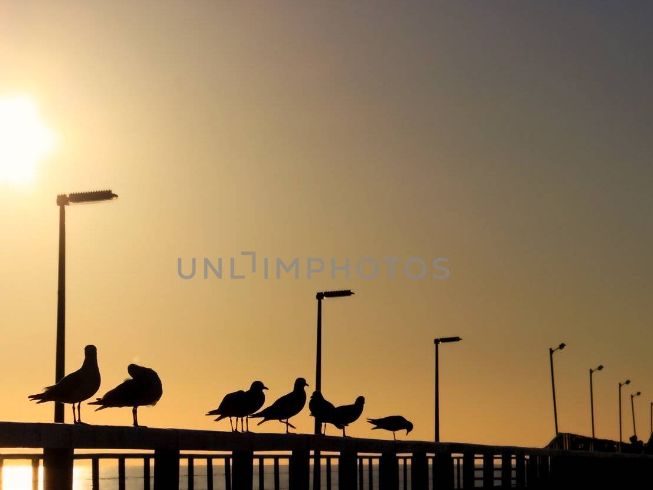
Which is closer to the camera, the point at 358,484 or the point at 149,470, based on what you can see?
the point at 358,484

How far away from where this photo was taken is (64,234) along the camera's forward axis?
1030 inches

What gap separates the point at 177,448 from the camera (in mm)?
6336

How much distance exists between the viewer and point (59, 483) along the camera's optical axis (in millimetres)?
5125

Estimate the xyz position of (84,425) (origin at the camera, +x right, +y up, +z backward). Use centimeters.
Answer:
(-110, -82, -541)

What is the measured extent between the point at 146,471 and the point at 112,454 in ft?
1.59

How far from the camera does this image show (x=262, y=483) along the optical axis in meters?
22.9

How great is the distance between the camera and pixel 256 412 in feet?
40.0

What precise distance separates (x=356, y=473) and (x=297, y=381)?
5694mm

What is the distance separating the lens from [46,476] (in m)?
5.12

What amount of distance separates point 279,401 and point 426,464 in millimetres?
2072

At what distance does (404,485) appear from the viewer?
20.4 m

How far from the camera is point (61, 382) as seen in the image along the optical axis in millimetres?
7816

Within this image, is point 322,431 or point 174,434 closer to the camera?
point 174,434

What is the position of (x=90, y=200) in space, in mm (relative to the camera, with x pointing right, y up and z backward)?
(-5144, 978, -26052)

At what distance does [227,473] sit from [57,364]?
11.8 metres

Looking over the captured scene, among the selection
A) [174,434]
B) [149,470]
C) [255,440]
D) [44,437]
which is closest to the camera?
[44,437]

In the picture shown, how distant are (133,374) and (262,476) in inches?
583

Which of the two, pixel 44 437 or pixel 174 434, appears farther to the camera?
pixel 174 434

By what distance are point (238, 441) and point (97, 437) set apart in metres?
1.81

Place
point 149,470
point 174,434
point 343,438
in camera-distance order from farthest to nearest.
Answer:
point 149,470, point 343,438, point 174,434

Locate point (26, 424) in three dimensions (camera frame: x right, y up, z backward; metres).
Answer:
(-1.21, -0.73, -4.80)

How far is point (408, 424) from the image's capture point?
21.9 metres
